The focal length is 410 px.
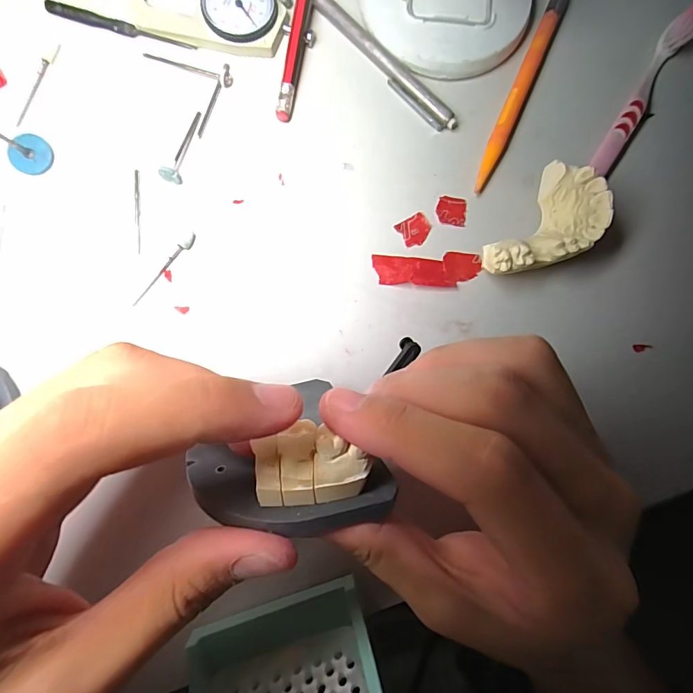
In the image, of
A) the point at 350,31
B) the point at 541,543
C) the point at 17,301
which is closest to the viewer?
the point at 541,543

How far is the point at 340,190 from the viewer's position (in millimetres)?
215

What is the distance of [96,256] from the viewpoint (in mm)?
204

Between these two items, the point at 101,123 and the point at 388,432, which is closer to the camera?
the point at 388,432

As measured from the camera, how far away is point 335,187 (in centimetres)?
21.5

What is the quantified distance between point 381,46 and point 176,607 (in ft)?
0.855

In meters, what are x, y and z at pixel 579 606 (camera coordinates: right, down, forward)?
(0.056, 0.063, 0.098)

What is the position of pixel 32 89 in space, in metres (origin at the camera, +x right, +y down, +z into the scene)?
(-0.160, -0.132, 0.211)

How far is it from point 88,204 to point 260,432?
0.179m

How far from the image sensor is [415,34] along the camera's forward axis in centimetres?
21.6

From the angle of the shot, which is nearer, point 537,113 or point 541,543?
point 541,543

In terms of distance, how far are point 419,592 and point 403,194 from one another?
0.593ft

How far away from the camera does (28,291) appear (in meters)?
0.201

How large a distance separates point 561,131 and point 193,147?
7.81 inches

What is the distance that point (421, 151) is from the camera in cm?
21.9

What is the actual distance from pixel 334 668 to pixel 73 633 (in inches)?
4.45

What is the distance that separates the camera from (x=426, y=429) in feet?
0.343

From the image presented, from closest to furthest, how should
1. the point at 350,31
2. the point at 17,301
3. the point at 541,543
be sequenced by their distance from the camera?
the point at 541,543 < the point at 17,301 < the point at 350,31

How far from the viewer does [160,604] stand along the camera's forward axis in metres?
0.107

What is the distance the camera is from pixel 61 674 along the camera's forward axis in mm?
99

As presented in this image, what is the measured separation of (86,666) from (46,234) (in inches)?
7.43

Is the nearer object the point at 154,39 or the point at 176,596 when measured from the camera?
the point at 176,596

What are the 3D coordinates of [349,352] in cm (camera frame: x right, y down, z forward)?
(0.2, 0.3, 20.5)
